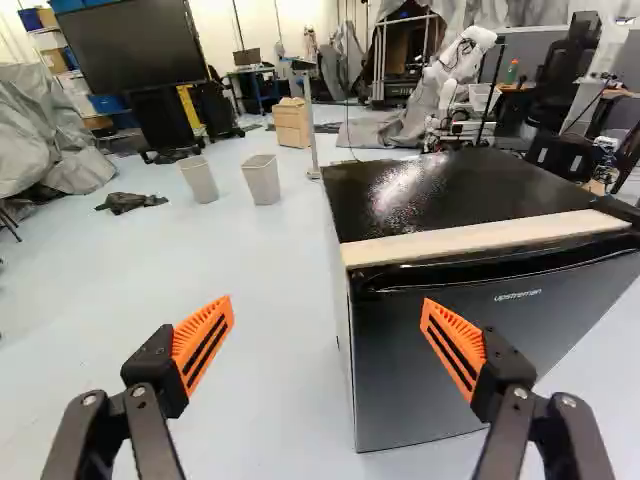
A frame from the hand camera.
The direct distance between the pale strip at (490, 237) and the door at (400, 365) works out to 0.27 meters.
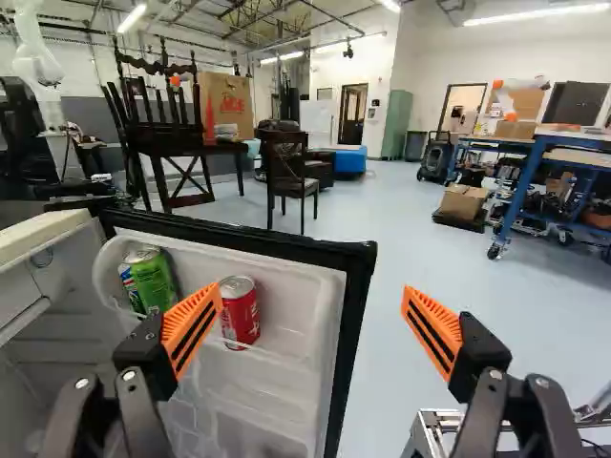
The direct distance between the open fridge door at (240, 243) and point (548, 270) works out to 2.48 meters.
